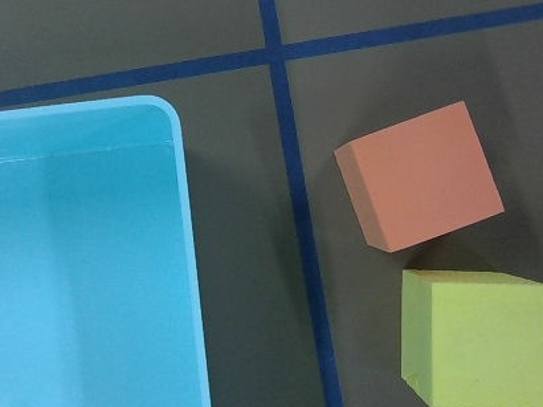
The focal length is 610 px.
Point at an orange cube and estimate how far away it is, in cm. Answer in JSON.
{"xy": [416, 175], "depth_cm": 31.6}
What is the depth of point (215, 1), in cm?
37.8
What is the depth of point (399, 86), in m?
0.38
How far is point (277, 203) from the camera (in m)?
0.37
